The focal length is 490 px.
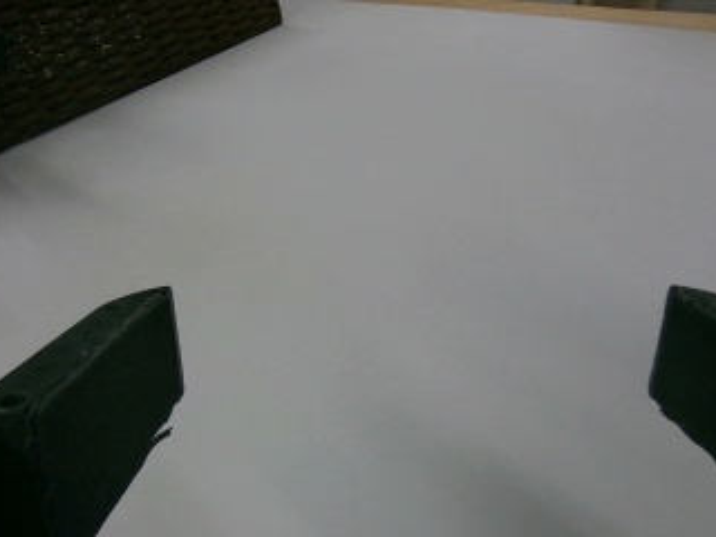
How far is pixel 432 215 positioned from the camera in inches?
8.91

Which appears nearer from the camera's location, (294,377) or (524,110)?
(294,377)

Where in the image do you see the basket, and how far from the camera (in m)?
(88, 57), 0.395 m

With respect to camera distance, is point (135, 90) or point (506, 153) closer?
point (506, 153)

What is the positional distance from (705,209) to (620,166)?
0.044 meters

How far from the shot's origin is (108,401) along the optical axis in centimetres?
7.0

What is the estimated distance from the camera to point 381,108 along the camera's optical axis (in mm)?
319

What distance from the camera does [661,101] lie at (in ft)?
0.873

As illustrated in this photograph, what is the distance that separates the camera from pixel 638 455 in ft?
0.433

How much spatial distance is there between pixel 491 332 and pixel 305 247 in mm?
96

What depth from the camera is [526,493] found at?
13.0 centimetres

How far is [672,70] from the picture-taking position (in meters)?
0.291

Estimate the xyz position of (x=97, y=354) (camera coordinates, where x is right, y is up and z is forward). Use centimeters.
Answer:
(-3.6, -1.2, 6.8)

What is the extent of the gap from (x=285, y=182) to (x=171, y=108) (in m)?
0.176

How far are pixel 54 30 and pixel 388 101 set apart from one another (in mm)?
265

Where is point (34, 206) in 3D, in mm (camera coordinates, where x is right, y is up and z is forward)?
(-200, 38, 304)

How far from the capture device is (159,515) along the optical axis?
0.474ft

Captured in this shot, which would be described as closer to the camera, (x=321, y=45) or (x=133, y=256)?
(x=133, y=256)
